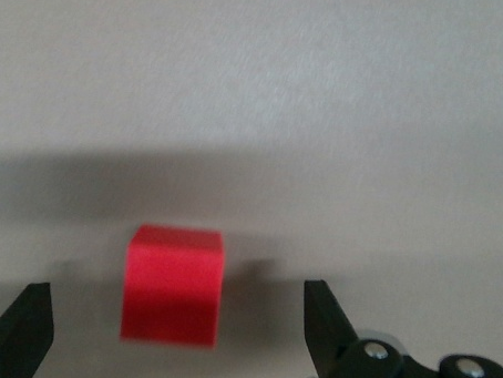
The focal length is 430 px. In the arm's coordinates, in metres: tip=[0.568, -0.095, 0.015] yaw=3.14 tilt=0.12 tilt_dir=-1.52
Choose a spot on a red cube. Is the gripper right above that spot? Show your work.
Red cube: at (173, 285)
Where the gripper would land: (178, 289)
Gap right in the image ≈ -0.001 m
Gap up in the image ≈ 0.006 m
Image right, in the arm's axes = (cos(yaw), sin(yaw)) = (cos(3.14), sin(3.14)) = (-1.000, 0.002)
Image up, in the arm's axes = (-sin(yaw), cos(yaw)) = (-0.002, -1.000)
Move = gap right × image right + gap up × image up = -0.001 × (-1.000, 0.002) + 0.006 × (-0.002, -1.000) = (0.001, -0.006) m
Goal = tip + move = (0.568, -0.095) + (0.001, -0.006) = (0.569, -0.101) m
Distance to move = √(0.001² + (-0.006)²) = 0.006 m
Lined up (within 0.02 m)? 0.006 < 0.02, so yes
